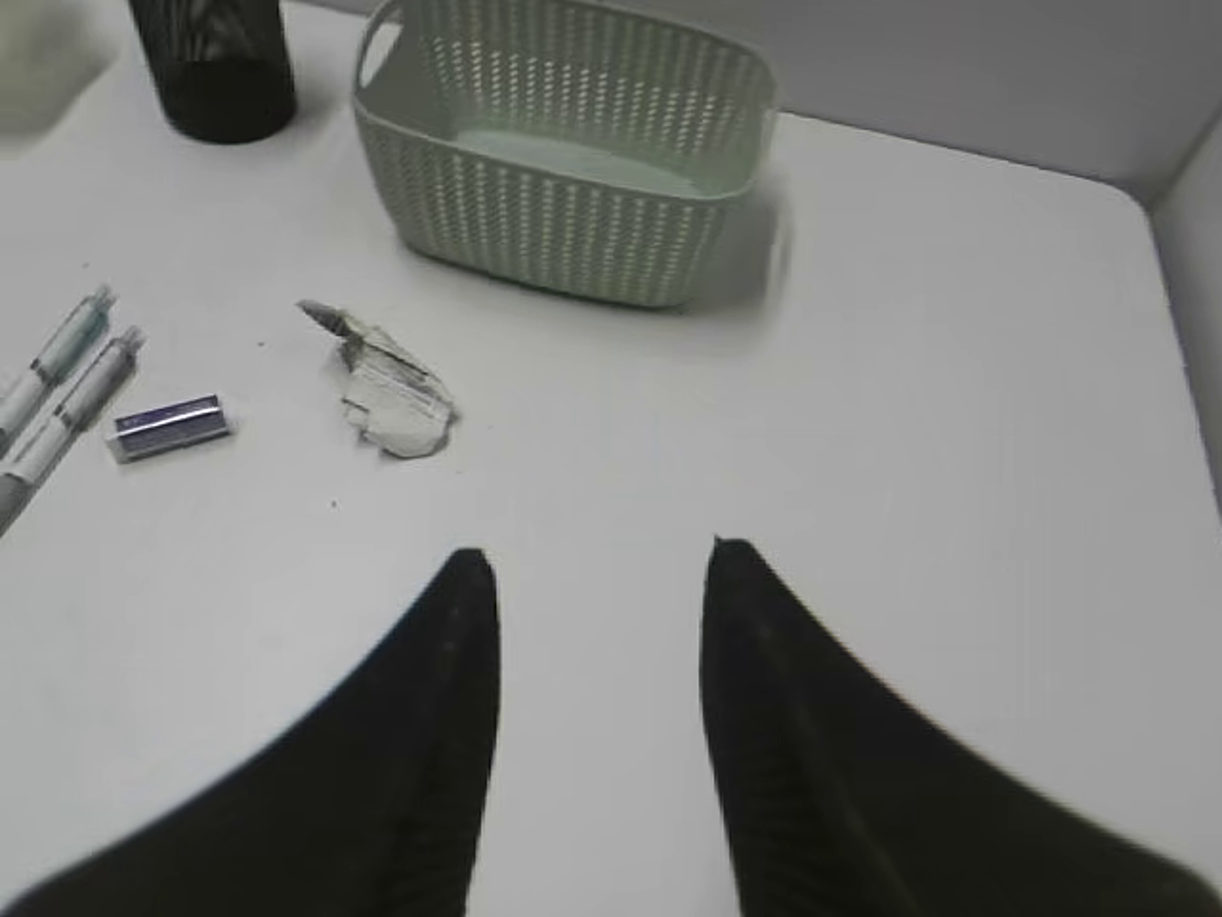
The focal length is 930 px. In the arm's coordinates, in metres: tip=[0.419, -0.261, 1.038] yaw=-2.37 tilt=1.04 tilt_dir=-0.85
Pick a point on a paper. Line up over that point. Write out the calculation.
Paper: pixel (386, 388)
Spot straight below the gripper: (534, 915)
Error right in the picture ≈ -0.074 m
Error up in the picture ≈ 0.215 m
Picture right, in the arm's axes = (cos(yaw), sin(yaw)) = (cos(-2.37), sin(-2.37)) = (-0.717, -0.697)
Picture up, in the arm's axes = (-sin(yaw), cos(yaw)) = (0.697, -0.717)
Move = error right × picture right + error up × picture up = -0.074 × (-0.717, -0.697) + 0.215 × (0.697, -0.717) = (0.203, -0.103) m
Target = tip + move = (0.419, -0.261) + (0.203, -0.103) = (0.622, -0.364) m
Length of the move = √(0.203² + (-0.103)²) = 0.228 m
Lined up before the move (within 0.02 m)? 0.228 ≥ 0.02, so no
